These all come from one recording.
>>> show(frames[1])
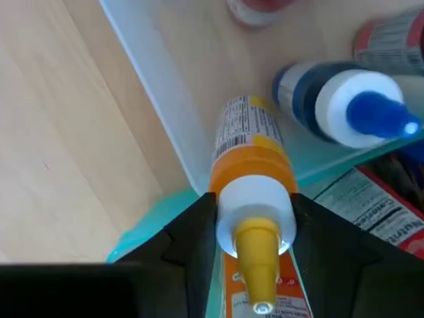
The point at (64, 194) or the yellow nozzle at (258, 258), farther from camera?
point at (64, 194)
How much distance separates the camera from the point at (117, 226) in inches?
8.9
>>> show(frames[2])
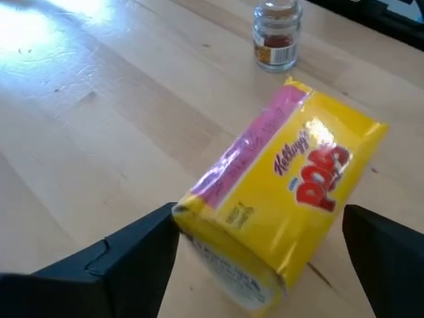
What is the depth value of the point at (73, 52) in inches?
13.1
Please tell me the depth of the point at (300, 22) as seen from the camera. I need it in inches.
9.7
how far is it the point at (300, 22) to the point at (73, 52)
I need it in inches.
9.4
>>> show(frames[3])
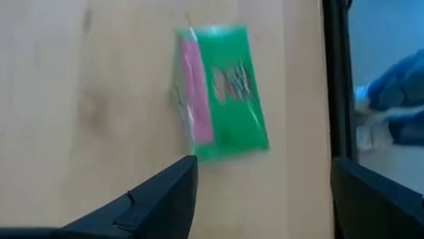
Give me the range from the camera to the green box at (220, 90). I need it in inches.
6.0
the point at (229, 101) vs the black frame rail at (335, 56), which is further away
black frame rail at (335, 56)
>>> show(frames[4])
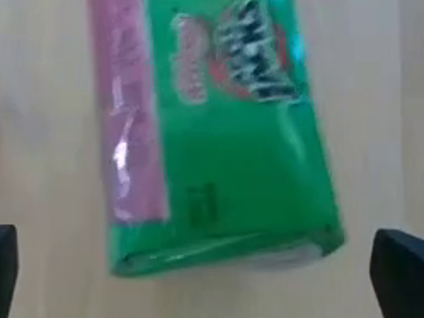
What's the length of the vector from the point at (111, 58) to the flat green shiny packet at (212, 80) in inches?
0.7
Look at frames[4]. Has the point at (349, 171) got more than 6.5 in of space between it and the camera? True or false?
True
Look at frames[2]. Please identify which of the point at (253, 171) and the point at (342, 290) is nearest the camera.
point at (253, 171)
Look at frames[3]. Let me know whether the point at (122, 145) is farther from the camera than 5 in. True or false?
True
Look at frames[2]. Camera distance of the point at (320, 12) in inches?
12.5
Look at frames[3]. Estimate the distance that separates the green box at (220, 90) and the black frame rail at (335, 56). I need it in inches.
8.3
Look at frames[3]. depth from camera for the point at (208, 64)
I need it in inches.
6.1
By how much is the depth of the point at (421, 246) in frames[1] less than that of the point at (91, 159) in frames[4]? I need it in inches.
5.0
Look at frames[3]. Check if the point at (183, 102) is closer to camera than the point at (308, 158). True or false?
True
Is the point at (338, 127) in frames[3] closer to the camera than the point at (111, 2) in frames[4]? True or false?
False
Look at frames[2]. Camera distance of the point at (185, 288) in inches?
7.7
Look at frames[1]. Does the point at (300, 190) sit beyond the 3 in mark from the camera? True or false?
True
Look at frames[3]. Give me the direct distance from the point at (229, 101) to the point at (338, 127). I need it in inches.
7.6
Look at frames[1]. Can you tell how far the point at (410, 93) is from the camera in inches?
6.3
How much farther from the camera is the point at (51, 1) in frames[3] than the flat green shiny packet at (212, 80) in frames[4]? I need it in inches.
6.9
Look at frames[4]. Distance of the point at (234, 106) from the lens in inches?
3.8
